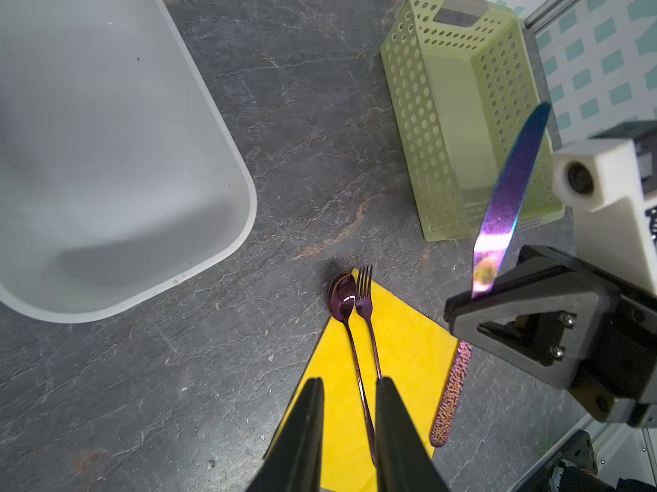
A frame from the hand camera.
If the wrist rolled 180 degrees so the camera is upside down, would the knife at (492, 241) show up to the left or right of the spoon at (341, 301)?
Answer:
Left
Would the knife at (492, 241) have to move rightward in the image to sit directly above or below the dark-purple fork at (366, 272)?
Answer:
No
